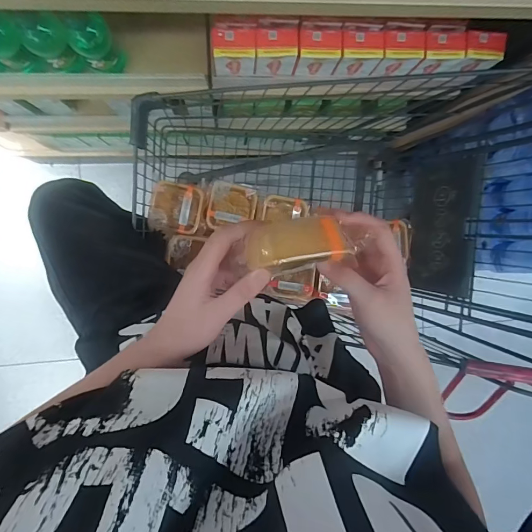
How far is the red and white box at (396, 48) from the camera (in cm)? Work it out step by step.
Edge pixels: (400, 20), (400, 75)
Physical span ~ 8.9 cm
Apparent span = 75 - 20 = 55 px
Focal length ~ 370 px
Distance from the camera = focal length * physical span / apparent span = 370 * 8.9 / 55 = 59.9 cm
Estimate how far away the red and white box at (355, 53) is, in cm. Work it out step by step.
Edge pixels: (357, 23), (357, 77)
Physical span ~ 8.7 cm
Apparent span = 77 - 23 = 54 px
Distance from the camera = focal length * physical span / apparent span = 370 * 8.7 / 54 = 59.6 cm
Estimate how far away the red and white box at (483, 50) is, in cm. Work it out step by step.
Edge pixels: (460, 70), (506, 33)
Physical span ~ 9.5 cm
Apparent span = sqrt((506 - 460)**2 + (70 - 33)**2) = 59 px
Distance from the camera = focal length * physical span / apparent span = 370 * 9.5 / 59 = 59.6 cm
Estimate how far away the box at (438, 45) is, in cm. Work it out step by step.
Edge pixels: (410, 73), (465, 25)
Physical span ~ 11.8 cm
Apparent span = sqrt((465 - 410)**2 + (73 - 25)**2) = 73 px
Distance from the camera = focal length * physical span / apparent span = 370 * 11.8 / 73 = 59.8 cm
